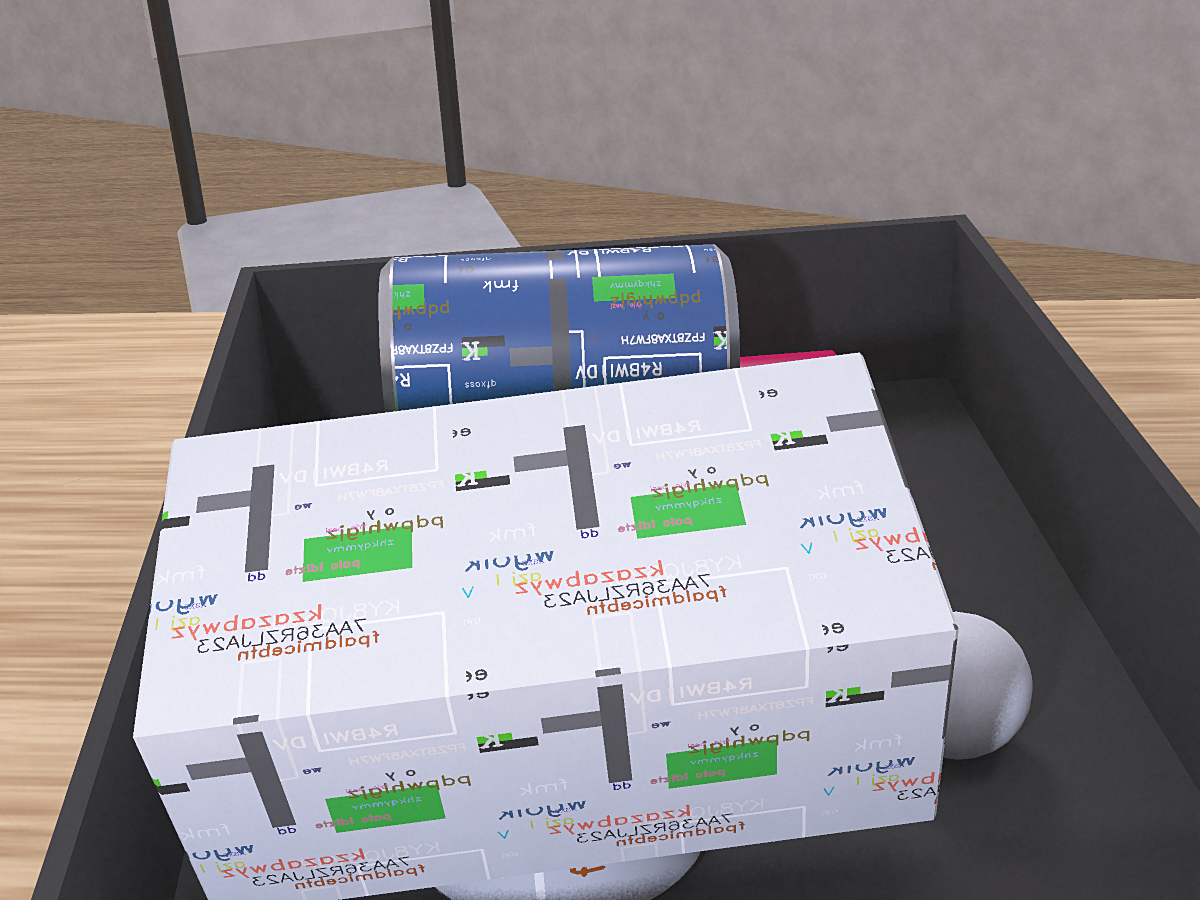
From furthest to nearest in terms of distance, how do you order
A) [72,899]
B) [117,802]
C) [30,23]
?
[30,23], [117,802], [72,899]

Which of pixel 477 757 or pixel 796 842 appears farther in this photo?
pixel 796 842

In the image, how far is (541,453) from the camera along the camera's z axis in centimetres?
39.7

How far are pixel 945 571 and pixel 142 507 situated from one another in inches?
12.30

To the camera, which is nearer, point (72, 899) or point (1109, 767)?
point (72, 899)

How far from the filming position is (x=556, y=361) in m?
0.539

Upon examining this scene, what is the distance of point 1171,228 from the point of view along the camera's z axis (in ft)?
10.290

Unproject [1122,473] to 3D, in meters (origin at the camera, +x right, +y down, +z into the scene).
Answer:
(0.162, 0.007, 0.495)

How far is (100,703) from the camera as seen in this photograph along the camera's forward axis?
15.65 inches

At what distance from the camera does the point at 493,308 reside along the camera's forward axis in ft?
1.766

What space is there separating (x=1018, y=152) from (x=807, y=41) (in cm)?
49.3

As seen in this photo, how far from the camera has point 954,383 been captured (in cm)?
68.2

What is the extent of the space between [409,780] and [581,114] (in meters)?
3.411

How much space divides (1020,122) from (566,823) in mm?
3022

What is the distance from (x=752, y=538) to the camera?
0.371 metres

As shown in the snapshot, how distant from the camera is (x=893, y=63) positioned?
3.259 metres

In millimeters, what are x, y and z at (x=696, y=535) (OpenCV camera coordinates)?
(23, 20, 373)

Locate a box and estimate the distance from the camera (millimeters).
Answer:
[543, 634], 355 millimeters
